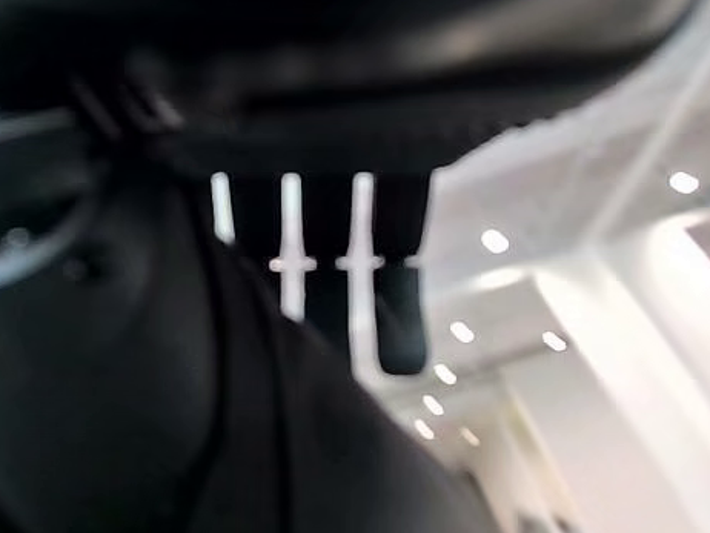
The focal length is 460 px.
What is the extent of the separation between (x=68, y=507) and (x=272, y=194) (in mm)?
76

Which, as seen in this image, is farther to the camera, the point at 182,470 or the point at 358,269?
the point at 358,269

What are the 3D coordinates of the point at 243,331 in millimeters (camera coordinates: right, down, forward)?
(-16, 9, 65)

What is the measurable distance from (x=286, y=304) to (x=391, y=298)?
0.091 feet

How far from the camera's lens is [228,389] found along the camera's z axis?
61 mm

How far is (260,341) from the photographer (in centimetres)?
6.6

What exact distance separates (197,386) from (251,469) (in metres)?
0.013

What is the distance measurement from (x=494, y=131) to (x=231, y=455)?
0.056m

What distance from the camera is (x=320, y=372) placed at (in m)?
0.068

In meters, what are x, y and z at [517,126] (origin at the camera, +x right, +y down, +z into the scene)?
(0.022, -0.019, 0.066)

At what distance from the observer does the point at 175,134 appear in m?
0.060

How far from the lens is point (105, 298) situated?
53mm

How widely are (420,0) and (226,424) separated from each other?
0.055 m

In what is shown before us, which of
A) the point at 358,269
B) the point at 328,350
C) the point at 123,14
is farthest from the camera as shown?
the point at 358,269

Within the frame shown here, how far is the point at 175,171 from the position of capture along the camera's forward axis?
0.207 ft

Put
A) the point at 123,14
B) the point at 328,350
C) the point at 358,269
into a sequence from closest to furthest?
1. the point at 123,14
2. the point at 328,350
3. the point at 358,269

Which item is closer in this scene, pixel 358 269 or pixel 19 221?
pixel 19 221

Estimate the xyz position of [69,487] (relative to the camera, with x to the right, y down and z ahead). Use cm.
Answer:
(-3.4, 2.7, 5.3)

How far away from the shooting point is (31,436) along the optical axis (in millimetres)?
52

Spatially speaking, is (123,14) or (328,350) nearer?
(123,14)

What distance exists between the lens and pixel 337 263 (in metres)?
0.123

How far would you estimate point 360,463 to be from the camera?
0.063m
